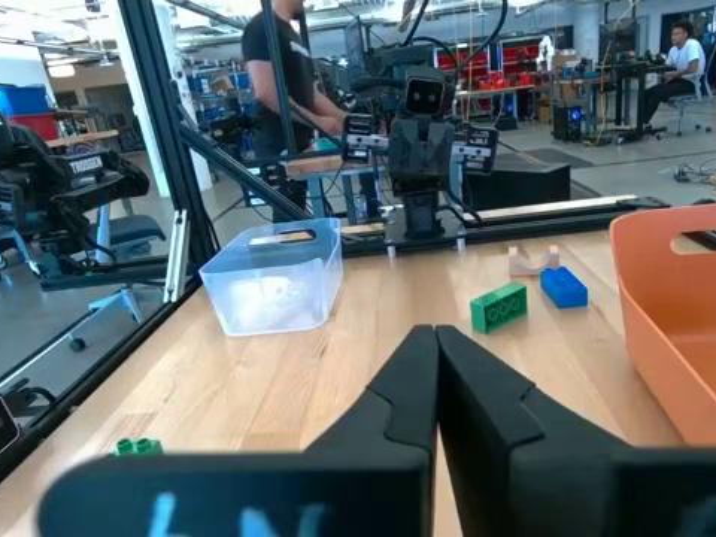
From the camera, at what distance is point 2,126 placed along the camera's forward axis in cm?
72.6

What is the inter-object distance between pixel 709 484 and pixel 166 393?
49.0 centimetres

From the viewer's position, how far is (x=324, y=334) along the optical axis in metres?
0.529

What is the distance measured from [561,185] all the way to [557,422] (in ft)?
8.638

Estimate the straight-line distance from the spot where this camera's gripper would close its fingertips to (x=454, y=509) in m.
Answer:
0.222

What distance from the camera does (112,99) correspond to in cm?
465.9

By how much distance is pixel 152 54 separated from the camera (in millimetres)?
695

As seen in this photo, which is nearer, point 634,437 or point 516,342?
point 634,437

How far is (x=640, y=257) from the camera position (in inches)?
15.21

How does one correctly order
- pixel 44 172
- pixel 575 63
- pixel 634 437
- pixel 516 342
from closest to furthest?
pixel 634 437 < pixel 516 342 < pixel 44 172 < pixel 575 63

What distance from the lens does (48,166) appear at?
0.773 metres

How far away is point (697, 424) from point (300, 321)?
0.389m

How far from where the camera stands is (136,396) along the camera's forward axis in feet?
1.535

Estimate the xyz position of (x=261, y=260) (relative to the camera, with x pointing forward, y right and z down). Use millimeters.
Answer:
(728, -141, -13)

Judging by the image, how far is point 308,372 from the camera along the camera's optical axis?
0.462 meters

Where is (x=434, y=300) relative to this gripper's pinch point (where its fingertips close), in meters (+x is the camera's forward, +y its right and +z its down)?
(0.459, 0.074, 0.020)

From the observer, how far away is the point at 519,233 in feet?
2.366

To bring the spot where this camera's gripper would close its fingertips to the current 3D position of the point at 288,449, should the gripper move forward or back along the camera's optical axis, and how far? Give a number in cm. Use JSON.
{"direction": "forward", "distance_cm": 25.3}

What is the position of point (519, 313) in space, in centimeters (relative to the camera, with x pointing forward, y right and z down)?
(49.6, 17.3, 4.8)

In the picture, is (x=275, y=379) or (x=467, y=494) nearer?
(x=467, y=494)

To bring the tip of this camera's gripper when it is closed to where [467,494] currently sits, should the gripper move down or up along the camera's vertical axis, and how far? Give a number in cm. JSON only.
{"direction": "down", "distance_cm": 1.9}

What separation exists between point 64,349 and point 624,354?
62.4 cm

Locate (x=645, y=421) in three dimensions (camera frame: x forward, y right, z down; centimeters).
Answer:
(32.2, 20.3, 10.8)

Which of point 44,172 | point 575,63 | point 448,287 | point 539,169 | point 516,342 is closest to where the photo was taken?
point 516,342

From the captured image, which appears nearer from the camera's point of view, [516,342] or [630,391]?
[630,391]

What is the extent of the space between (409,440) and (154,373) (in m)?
0.504
